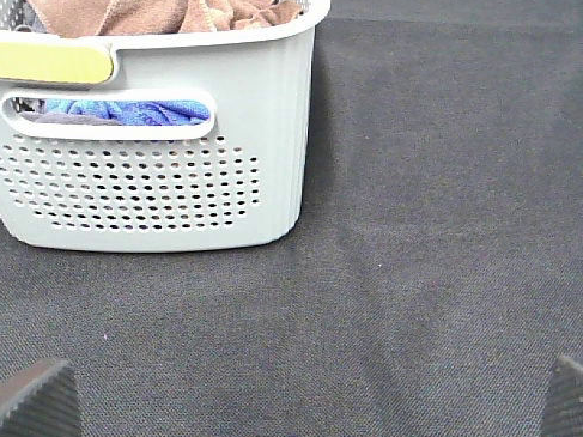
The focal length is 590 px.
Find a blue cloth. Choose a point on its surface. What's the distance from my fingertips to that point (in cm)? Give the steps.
Where the fingertips would meet: at (312, 400), depth ~ 12.1 cm
Blue cloth: at (143, 113), depth ~ 37.4 cm
Forward = object depth - fingertip depth = 37.4 - 12.1 = 25.3 cm
Right of the fingertips ~ -10.7 cm
Down from the fingertips ~ -11.5 cm
Distance = sqrt(forward**2 + right**2 + down**2) = sqrt(25.3**2 + (-10.7)**2 + (-11.5)**2) = 29.8 cm
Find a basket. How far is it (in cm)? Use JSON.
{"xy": [212, 184], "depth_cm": 39.0}
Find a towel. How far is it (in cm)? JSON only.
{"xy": [73, 11], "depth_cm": 49.9}
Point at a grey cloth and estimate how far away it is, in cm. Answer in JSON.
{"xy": [499, 220], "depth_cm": 46.4}
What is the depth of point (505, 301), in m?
0.413
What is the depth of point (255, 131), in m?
0.355
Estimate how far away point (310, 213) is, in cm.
46.5
